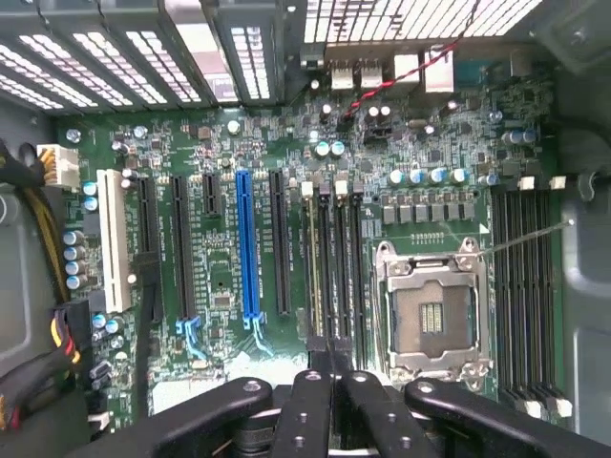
(1) How far off is the point at 409,86 from whoever took this picture?
Solution: about 22.4 cm
(2) Relative to the camera, is the point at 165,83 nearer than the point at 425,400? (yes/no)
Solution: no
(3) Estimate depth: the point at 231,368.
Solution: about 24.3 cm
(4) Range to the point at 336,259?
Solution: about 24.2 cm
(5) Depth estimate for the point at 576,96, please.
Solution: about 23.2 cm
(6) How far away from the viewer does the point at 49,215 sit?
Solution: about 22.0 cm
(7) how far apart the point at 425,400 and the point at 409,86
Solution: about 18.6 cm
